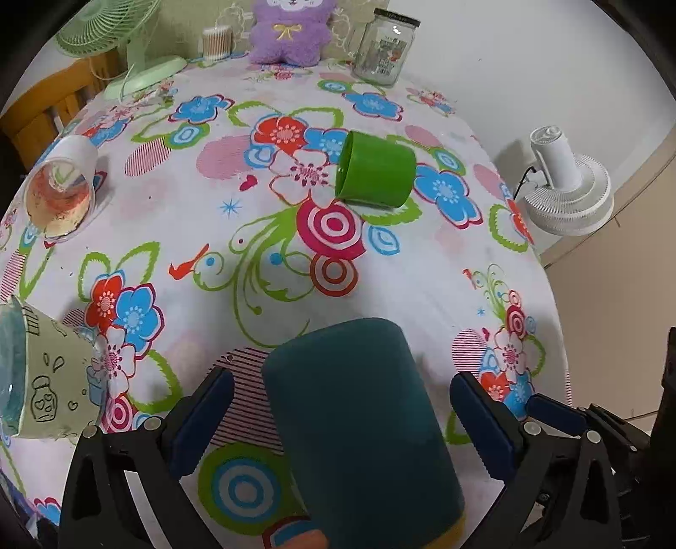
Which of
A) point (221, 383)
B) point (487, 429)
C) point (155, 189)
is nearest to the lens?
point (487, 429)

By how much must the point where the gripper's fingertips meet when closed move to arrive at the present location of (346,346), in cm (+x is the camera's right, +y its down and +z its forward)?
(0.2, -1.6, -3.7)

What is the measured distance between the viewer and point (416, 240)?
0.607ft

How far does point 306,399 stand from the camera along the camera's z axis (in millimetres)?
87

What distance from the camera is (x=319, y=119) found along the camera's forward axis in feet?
0.754

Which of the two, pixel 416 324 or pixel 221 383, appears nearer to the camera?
pixel 221 383

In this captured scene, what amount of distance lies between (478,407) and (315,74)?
448 mm

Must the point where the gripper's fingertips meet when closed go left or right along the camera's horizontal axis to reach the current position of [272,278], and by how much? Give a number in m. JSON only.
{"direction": "left", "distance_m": 0.039}

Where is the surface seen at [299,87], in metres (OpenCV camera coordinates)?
(-0.054, -0.278, 0.263)

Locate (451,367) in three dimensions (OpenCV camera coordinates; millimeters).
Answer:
(71, 47, 151)

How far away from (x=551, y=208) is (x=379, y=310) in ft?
1.993

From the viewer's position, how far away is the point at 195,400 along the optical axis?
0.079 m

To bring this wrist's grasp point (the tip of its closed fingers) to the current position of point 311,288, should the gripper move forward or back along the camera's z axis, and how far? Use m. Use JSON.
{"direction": "forward", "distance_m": 0.021}

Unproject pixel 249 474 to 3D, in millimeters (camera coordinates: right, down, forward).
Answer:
(-46, 91, 103)

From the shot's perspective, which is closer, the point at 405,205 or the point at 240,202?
the point at 240,202

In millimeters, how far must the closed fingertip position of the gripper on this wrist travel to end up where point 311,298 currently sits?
41

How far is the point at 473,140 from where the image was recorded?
0.304 m

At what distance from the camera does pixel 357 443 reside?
0.078m

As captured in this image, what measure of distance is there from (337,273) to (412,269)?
0.177 feet

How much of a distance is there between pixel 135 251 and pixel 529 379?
1.007 ft

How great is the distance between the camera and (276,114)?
222mm

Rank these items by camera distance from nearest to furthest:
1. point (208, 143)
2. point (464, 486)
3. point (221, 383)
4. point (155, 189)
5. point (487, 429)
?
point (487, 429) < point (221, 383) < point (464, 486) < point (155, 189) < point (208, 143)

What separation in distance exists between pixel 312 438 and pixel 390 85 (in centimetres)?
47.2

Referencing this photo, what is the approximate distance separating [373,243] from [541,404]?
0.174 metres

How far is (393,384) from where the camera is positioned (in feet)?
0.293

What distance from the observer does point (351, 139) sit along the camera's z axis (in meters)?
0.151
